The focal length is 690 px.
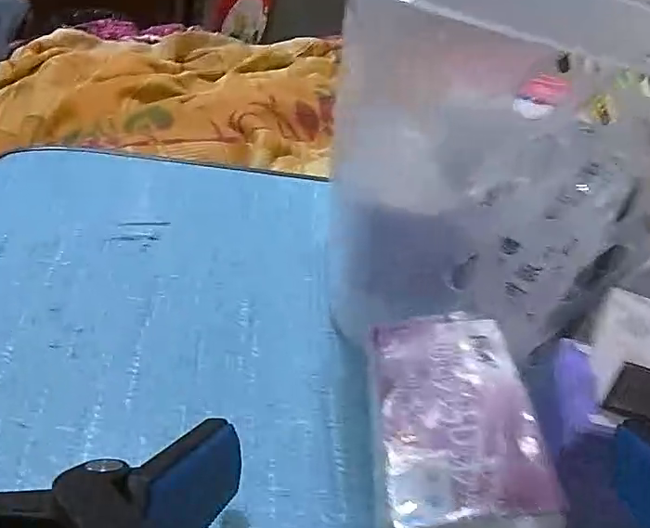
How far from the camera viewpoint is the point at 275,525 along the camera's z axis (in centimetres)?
16.3

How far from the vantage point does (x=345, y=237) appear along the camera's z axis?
20.7 centimetres

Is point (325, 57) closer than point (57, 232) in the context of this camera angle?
No

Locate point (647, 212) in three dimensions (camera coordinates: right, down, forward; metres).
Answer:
(0.089, -0.015, 0.177)

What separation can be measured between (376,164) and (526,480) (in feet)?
0.294

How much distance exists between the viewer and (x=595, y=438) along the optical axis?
151 millimetres

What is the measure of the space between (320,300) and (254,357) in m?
0.040

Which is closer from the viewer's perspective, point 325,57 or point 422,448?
point 422,448

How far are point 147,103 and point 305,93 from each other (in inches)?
9.62

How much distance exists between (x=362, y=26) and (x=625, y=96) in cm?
6.9

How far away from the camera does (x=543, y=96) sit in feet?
0.519

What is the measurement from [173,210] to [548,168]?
0.524ft

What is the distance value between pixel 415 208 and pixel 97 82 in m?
0.945

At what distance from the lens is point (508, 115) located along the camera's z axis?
16.3cm

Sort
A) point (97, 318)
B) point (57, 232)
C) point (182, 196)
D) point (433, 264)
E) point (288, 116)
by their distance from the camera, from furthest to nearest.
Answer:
point (288, 116), point (182, 196), point (57, 232), point (97, 318), point (433, 264)

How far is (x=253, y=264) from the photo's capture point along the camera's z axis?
0.840 ft

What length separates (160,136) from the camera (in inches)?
35.24

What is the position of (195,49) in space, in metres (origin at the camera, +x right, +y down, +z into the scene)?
(-0.233, -0.372, 1.160)

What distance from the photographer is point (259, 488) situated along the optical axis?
0.172 meters

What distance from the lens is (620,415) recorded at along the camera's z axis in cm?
15.5

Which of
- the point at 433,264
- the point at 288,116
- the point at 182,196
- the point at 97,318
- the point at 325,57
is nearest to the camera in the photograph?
the point at 433,264

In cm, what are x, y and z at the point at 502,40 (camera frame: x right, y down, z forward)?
(4.0, -5.2, 15.1)

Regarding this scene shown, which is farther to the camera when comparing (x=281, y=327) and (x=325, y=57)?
(x=325, y=57)
